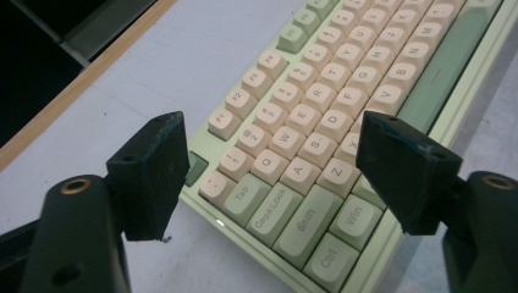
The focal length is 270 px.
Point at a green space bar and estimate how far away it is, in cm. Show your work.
Pixel: (434, 87)
Endpoints: (431, 59), (459, 75)
Size in the image = √((459 - 431)² + (75 - 59)²) = 32 px
Actual size ≈ 1.8 cm
Distance = focal length × actual size / size in the image = 270 × 1.8 / 32 = 15.2 cm
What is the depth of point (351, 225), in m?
0.13
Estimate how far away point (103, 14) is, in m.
1.39
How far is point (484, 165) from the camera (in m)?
0.14
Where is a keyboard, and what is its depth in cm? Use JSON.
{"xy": [391, 57], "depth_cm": 17.0}
